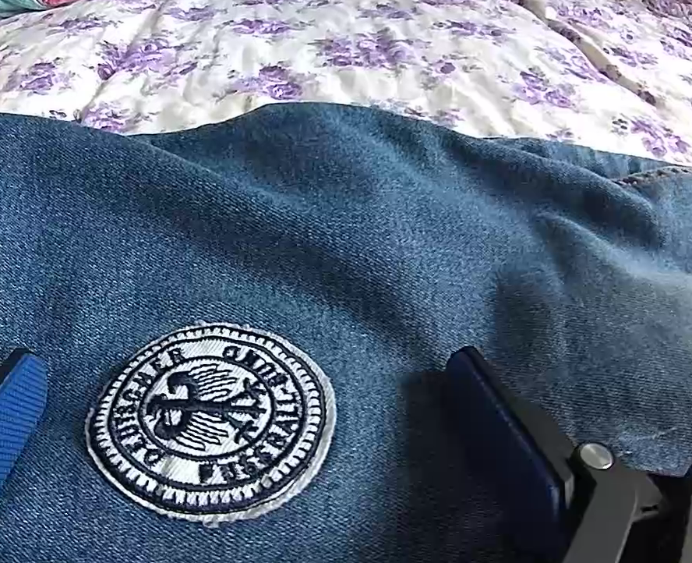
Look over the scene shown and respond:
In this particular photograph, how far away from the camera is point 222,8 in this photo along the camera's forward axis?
358mm

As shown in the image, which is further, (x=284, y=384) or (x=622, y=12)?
(x=622, y=12)

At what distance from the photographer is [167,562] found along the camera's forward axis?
0.07 m

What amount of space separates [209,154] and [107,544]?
0.357 feet

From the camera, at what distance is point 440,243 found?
0.438 feet

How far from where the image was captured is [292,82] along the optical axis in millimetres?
256

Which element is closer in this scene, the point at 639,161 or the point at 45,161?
the point at 45,161

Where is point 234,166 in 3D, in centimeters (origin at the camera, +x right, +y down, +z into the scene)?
(-3.2, -3.3, 13.2)

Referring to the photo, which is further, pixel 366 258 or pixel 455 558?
pixel 366 258

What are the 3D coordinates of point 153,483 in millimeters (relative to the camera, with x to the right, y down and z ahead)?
(-35, 41, 83)

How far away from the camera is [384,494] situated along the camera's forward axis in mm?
92

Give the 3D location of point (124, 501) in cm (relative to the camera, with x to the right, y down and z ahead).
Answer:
(-4.1, 4.5, 8.0)

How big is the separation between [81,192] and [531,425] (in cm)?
12.6

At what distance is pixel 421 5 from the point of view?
1.212 ft

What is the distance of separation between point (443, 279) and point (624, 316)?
0.06m

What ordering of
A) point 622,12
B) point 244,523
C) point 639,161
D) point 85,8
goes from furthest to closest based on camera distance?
point 622,12
point 85,8
point 639,161
point 244,523

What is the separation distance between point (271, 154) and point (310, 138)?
0.52 inches

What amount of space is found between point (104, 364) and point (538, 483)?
94 mm

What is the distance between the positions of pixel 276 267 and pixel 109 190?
5.2cm

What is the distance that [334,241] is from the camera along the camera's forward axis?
0.12 meters

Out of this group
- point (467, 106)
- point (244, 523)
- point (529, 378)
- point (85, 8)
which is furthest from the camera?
point (85, 8)

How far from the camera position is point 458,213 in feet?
0.47

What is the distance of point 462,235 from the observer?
0.452ft
